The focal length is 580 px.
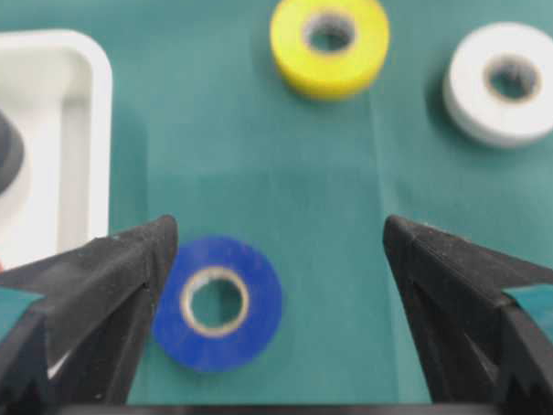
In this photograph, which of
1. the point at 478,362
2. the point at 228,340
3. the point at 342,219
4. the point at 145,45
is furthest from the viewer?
the point at 145,45

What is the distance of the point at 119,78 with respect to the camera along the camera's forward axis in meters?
0.384

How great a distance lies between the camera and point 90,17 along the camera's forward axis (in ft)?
1.307

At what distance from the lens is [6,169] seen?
34.7cm

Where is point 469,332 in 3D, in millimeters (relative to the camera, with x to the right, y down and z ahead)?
(36, 23, 107)

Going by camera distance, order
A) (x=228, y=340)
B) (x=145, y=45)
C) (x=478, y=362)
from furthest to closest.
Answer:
(x=145, y=45), (x=228, y=340), (x=478, y=362)

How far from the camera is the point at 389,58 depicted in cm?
38.9

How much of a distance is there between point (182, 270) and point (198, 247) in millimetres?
16

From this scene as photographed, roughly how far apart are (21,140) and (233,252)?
0.151 metres

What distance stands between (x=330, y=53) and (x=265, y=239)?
0.131 m

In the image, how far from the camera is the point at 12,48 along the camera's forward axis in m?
0.343

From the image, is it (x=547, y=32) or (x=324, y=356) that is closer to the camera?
(x=324, y=356)

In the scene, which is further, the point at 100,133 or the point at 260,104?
the point at 260,104

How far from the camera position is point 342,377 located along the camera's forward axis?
33.1cm

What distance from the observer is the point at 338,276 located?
13.66 inches

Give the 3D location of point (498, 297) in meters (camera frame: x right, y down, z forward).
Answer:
(0.038, 0.015, 0.099)

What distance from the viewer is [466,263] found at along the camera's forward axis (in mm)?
117

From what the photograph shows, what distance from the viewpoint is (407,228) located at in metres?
0.145

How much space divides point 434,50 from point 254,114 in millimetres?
129

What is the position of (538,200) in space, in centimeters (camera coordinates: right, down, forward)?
(16.3, -0.4, 36.0)

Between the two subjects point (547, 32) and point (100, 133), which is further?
point (547, 32)

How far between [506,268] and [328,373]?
234 millimetres

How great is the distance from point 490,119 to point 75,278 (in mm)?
305
